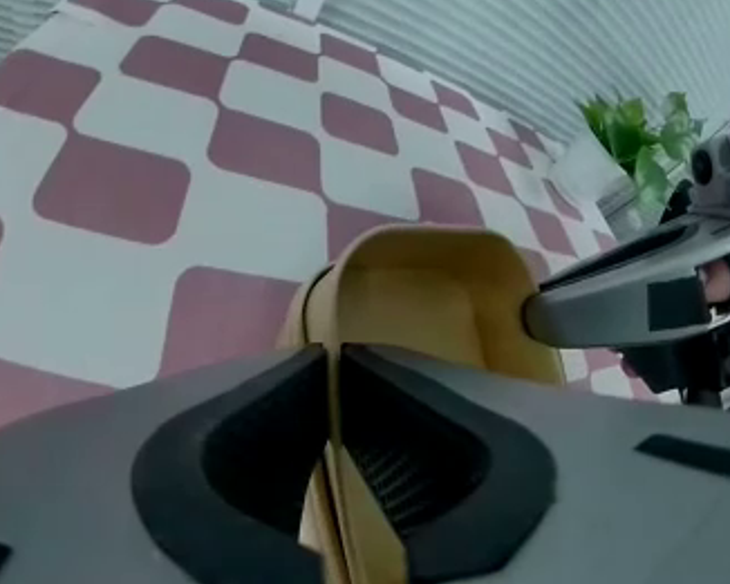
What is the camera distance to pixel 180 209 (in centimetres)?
17.5

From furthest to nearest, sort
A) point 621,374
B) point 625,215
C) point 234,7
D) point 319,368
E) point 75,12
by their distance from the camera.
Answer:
point 625,215
point 621,374
point 234,7
point 75,12
point 319,368

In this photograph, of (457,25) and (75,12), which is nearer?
(75,12)

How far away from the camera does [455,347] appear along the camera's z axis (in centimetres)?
17.4

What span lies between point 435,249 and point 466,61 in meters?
0.470

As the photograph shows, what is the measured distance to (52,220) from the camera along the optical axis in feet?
0.436

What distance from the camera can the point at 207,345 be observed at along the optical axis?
6.36 inches

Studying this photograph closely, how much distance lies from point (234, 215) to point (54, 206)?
103 millimetres

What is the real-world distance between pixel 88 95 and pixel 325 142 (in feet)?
0.613

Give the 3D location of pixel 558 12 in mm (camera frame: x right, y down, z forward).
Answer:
(322, -404, 369)

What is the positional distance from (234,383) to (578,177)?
512 mm

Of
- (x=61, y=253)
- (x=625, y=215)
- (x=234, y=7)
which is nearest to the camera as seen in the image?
(x=61, y=253)

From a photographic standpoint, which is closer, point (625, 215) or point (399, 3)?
point (399, 3)

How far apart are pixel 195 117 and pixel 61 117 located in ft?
0.305

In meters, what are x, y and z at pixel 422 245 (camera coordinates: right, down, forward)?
(0.026, -0.020, 0.152)

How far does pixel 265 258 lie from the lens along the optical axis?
19.4 cm

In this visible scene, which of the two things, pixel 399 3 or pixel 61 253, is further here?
pixel 399 3

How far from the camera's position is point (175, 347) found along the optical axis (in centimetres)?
15.3

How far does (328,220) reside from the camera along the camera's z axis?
0.748ft

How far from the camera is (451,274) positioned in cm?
17.6

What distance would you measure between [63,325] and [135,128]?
0.432 ft

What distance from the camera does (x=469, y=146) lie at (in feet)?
1.245

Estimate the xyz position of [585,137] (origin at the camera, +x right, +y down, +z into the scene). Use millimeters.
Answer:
(315, -193, 397)
